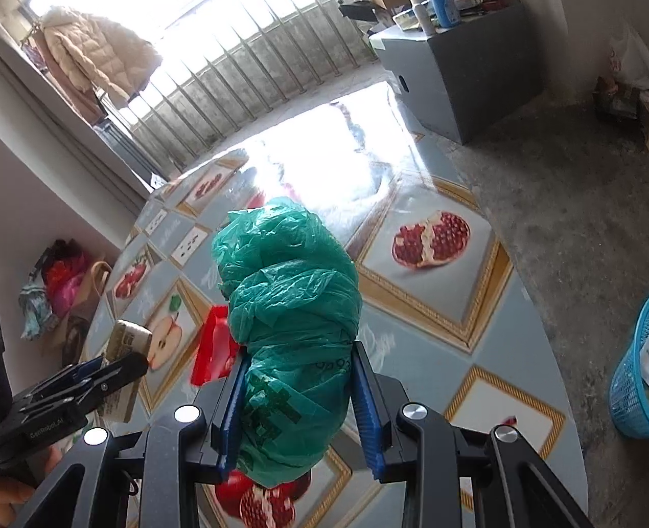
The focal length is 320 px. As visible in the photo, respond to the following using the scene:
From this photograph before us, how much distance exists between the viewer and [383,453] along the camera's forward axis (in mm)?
65

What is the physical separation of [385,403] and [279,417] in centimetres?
3.1

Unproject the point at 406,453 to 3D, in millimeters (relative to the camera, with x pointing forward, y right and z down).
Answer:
(64, 21, 45)

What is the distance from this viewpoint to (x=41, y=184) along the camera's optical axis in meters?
0.89

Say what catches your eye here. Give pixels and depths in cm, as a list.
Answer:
- bunched green plastic bag [294, 319]: 10.0 cm

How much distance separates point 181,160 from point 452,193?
2.75 m

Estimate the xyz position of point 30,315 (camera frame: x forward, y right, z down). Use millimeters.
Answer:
(895, -1244, 206)

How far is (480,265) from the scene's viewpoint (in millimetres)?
199

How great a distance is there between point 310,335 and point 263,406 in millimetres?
27

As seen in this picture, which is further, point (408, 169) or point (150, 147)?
point (150, 147)

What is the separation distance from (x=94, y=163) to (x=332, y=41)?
1.79 metres

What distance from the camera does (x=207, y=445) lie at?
0.06 meters

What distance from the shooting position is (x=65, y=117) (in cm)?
94.2

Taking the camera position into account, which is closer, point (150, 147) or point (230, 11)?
point (230, 11)

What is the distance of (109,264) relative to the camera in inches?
48.33

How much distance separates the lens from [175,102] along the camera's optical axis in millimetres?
2081

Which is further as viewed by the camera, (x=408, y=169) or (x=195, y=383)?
(x=408, y=169)

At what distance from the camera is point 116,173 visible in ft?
4.03
